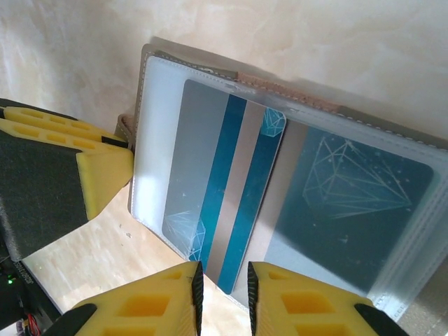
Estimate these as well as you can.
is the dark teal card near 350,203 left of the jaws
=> Nope
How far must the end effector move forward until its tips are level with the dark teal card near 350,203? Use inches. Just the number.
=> 0.3
